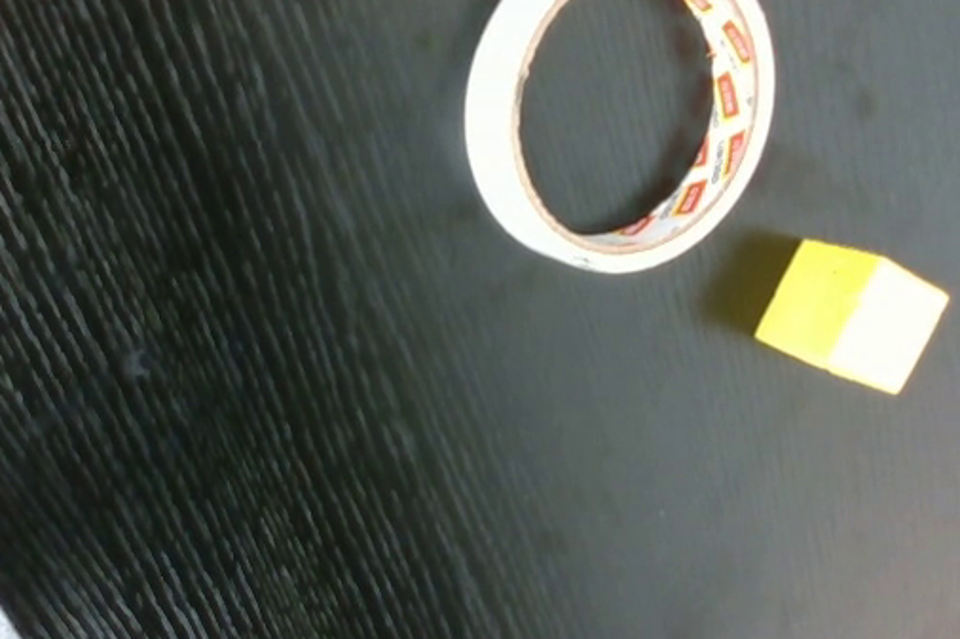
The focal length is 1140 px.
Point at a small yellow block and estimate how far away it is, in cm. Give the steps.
Position in the image: (849, 313)
Edges: (826, 369), (881, 259)
Span in the image = √((881 − 826)² + (369 − 259)²) = 123 px
Real span ≈ 4.0 cm
Distance = focal length × real span ÷ span in the image = 1140 × 4.0 ÷ 123 = 37.1 cm
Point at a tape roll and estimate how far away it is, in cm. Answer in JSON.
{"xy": [687, 209], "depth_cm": 38.3}
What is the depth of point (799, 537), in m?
0.462
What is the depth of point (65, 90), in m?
0.297
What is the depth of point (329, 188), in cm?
33.7
